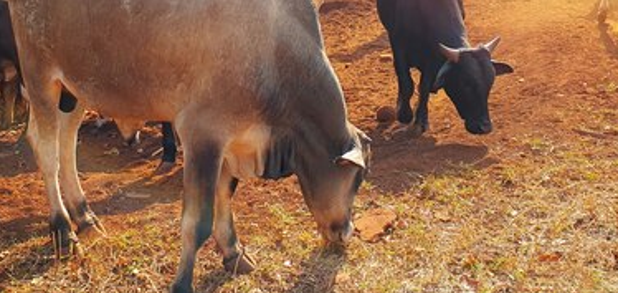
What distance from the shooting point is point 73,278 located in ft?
19.0

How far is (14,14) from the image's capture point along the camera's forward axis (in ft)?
19.7

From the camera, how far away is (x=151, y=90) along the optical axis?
526 centimetres

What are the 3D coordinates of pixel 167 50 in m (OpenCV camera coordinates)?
(-0.87, -0.59, 5.09)

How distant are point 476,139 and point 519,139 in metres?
0.45

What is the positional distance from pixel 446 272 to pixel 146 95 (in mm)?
2382

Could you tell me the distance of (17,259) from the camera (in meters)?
6.18

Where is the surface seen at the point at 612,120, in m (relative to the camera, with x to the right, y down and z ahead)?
(3.33, -0.29, 8.87)

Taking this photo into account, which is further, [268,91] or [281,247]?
[281,247]

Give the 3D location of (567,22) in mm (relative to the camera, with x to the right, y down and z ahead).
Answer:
(4175, -1998, 13007)

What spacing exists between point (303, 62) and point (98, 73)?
139 centimetres

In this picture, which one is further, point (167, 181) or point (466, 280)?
point (167, 181)

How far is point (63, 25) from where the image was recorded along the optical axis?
220 inches

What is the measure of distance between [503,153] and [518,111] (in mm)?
1319

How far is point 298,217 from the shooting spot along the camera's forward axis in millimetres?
6833

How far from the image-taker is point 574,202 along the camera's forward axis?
6.76 m

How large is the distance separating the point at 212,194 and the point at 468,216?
2.56 m

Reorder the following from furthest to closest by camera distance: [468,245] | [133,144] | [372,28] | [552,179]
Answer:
[372,28] > [133,144] > [552,179] > [468,245]

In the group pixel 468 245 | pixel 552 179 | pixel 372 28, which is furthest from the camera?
pixel 372 28

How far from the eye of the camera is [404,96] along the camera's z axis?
935cm

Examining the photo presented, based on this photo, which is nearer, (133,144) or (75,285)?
(75,285)

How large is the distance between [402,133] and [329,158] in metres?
4.01

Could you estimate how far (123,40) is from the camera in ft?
17.3
